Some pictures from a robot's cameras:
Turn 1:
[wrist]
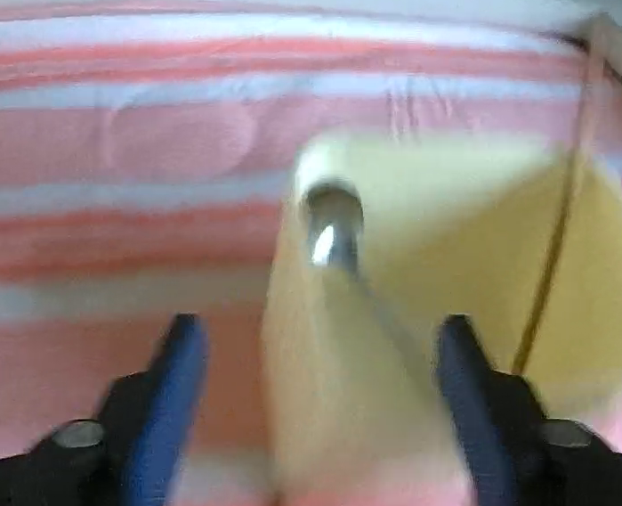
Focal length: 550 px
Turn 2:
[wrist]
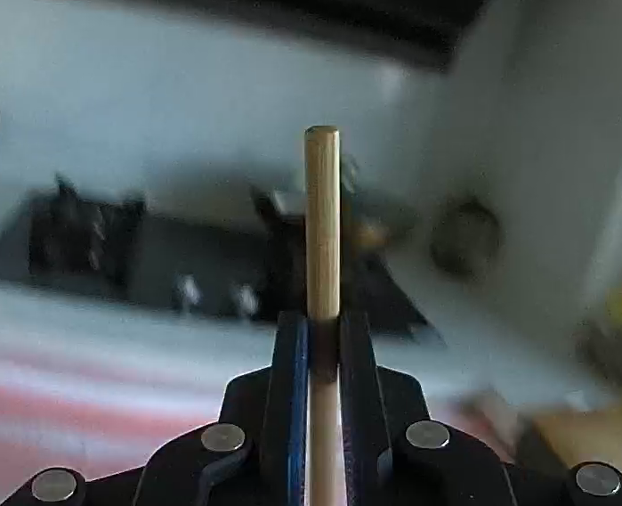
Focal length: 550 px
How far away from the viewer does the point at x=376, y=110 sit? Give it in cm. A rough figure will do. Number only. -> 123
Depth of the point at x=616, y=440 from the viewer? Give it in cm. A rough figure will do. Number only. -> 66
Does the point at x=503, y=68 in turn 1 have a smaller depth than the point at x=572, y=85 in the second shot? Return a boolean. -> True
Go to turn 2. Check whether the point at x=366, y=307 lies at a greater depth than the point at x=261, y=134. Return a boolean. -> False
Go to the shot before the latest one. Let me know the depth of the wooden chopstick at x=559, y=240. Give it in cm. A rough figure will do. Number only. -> 26
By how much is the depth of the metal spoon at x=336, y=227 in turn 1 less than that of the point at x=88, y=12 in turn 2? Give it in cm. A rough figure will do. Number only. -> 80
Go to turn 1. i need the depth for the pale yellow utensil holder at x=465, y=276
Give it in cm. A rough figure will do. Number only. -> 27
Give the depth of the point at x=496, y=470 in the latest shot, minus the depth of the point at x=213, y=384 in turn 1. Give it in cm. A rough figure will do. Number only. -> -21
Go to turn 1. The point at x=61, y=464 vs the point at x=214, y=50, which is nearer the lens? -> point at x=61, y=464
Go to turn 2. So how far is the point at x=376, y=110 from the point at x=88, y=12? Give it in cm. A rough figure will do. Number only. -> 68
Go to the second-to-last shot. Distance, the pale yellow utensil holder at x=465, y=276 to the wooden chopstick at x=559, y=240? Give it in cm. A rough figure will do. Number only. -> 5
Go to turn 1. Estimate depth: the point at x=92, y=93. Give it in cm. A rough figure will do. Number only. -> 40
